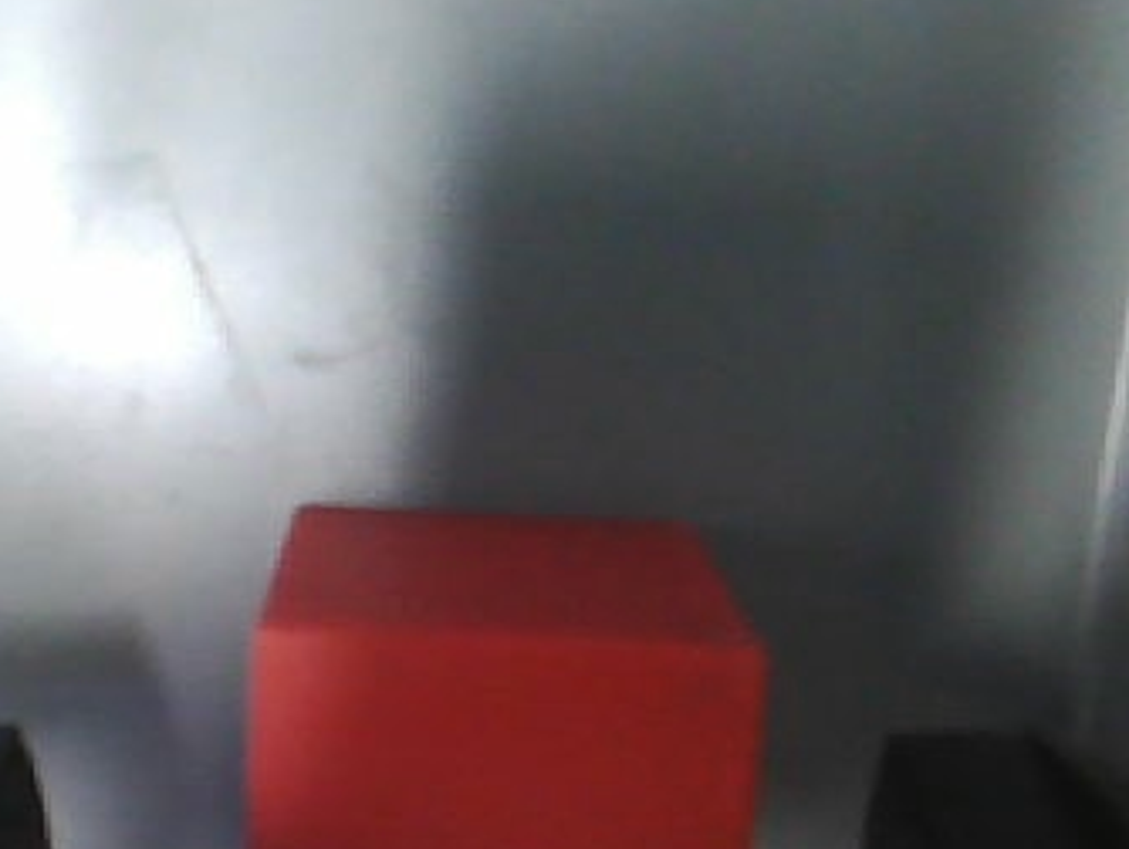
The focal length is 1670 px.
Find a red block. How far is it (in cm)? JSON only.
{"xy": [501, 705], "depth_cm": 12.1}
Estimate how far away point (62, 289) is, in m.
0.15
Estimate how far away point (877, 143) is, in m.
0.15
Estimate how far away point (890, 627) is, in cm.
15.6
